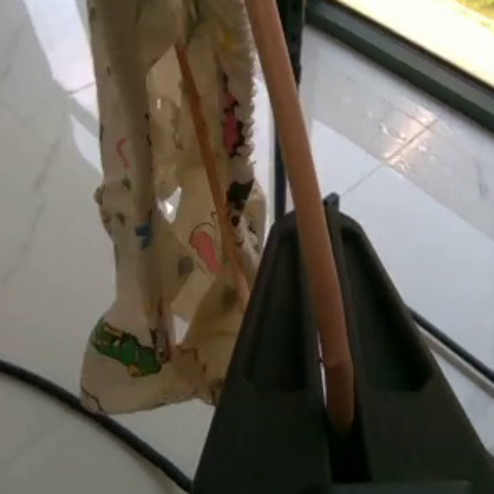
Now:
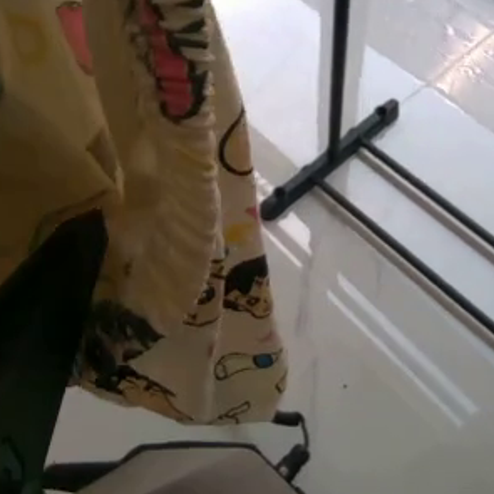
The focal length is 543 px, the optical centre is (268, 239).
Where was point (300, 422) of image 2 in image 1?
out of view
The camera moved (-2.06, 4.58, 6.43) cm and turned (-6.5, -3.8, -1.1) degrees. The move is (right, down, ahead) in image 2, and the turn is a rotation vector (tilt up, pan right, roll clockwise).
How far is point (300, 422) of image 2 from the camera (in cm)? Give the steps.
In image 1: out of view, so can't triangulate
Depth by eye ≈ 78.8 cm
